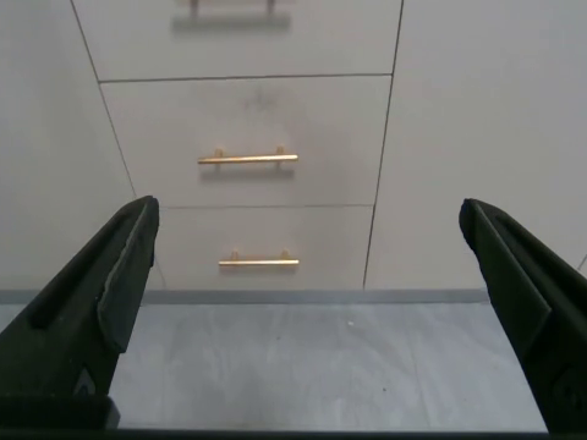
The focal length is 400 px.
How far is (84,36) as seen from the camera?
1.634 ft

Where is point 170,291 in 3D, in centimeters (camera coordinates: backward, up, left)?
(-91.8, -16.7, 28.7)

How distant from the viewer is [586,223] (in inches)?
28.44

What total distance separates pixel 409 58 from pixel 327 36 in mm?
112

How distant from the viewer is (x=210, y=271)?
0.808 meters

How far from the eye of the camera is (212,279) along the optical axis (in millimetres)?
824

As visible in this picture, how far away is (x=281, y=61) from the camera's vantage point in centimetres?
52.2

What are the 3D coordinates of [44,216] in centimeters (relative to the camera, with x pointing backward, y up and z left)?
(-71.4, 0.5, 45.7)

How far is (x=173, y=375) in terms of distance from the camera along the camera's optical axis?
0.817m

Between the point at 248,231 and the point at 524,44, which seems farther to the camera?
the point at 248,231

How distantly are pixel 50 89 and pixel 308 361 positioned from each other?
0.656 m

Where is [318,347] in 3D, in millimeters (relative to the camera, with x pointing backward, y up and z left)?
(-829, -266, -50)

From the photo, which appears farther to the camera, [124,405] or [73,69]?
[124,405]

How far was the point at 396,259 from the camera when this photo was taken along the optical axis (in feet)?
2.554

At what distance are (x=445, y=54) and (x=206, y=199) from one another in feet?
1.383

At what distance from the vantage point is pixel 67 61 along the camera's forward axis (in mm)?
520

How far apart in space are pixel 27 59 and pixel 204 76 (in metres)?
0.237

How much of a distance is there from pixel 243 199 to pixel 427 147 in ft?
1.000

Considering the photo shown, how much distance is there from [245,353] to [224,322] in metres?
0.094

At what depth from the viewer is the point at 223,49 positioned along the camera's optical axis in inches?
20.09

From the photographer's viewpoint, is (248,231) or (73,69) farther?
(248,231)
